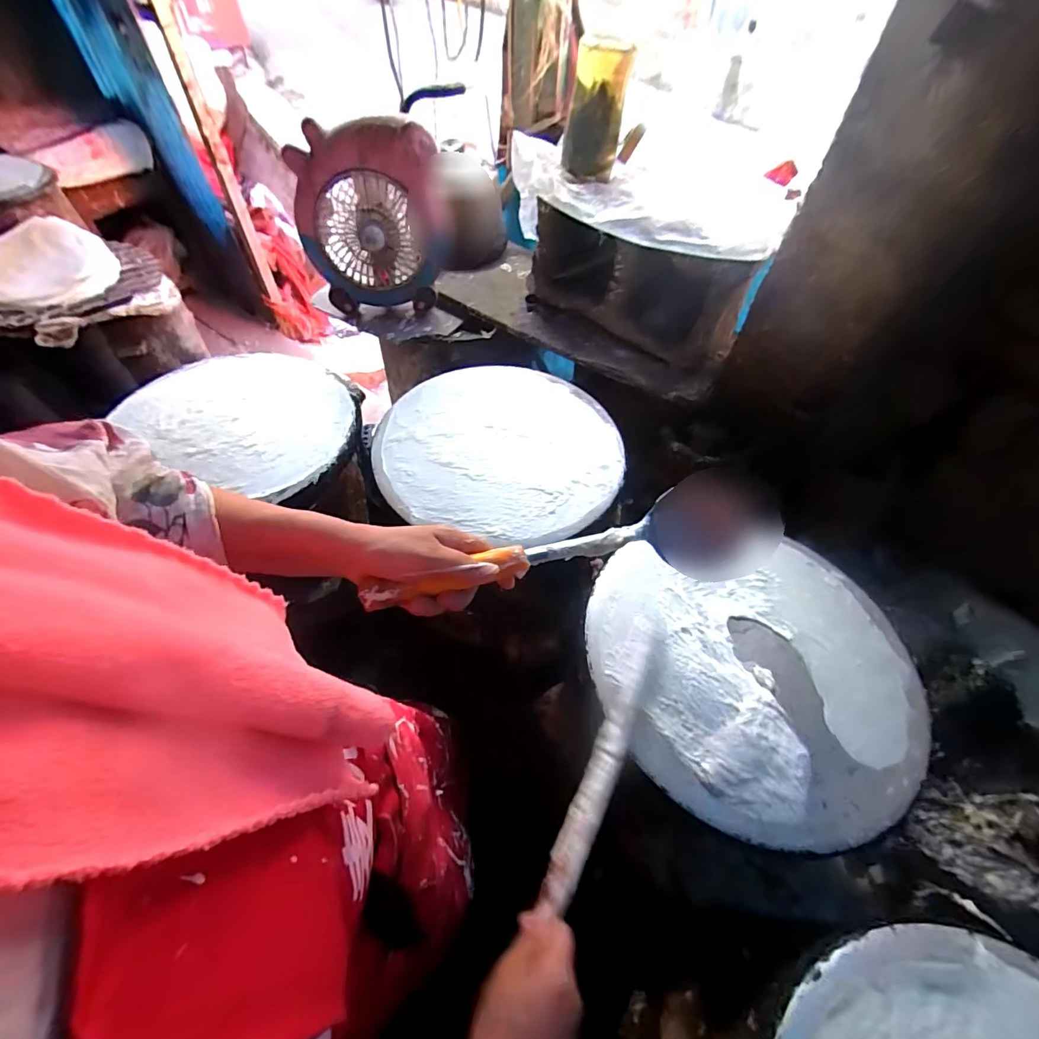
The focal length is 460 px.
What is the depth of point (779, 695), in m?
0.510
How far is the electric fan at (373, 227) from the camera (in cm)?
83.3
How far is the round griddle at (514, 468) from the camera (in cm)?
72.0
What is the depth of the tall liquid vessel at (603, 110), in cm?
75.7
